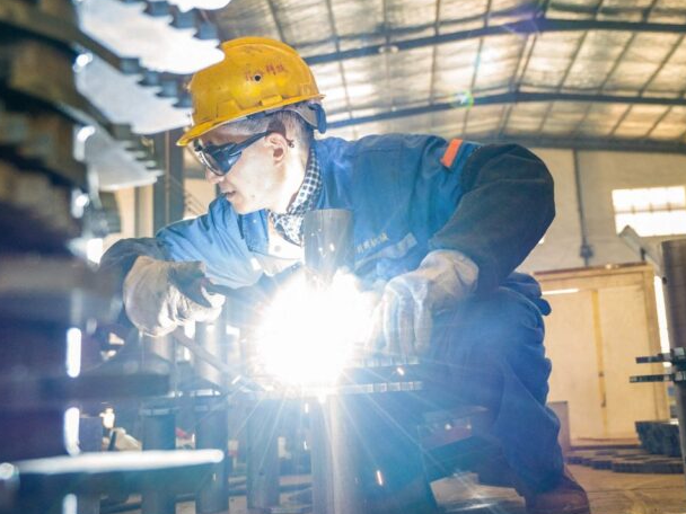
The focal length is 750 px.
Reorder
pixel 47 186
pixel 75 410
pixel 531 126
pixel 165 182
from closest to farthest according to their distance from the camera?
pixel 47 186, pixel 75 410, pixel 165 182, pixel 531 126

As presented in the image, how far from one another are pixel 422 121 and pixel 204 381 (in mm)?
11005

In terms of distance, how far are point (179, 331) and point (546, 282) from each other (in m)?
5.36

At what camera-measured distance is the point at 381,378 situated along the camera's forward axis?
242 cm

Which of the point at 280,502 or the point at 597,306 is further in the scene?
the point at 597,306

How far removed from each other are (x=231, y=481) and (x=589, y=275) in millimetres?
5223

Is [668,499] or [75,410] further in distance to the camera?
[668,499]

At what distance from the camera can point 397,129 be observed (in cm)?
1360

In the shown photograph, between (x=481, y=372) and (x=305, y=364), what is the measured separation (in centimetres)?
74

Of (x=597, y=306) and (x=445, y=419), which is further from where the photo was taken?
(x=597, y=306)

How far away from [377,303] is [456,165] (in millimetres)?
825

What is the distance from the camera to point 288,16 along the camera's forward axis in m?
9.26

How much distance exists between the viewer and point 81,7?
90 cm

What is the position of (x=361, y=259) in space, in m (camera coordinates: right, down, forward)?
(0.07, 0.01, 2.84)

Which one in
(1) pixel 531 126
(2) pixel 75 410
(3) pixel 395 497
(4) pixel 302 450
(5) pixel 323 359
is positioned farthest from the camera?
(1) pixel 531 126

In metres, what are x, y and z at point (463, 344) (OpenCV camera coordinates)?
(0.41, 0.30, 2.57)

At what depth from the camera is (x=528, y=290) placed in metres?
2.81

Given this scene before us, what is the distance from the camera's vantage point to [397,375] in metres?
2.47

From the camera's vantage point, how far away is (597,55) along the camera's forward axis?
39.6 feet

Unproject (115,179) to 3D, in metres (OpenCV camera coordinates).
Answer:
(-0.33, -0.11, 1.10)

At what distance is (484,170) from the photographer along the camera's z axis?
2453 mm

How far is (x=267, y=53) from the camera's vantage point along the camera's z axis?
2.68 metres

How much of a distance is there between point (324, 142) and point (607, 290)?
6.05 meters
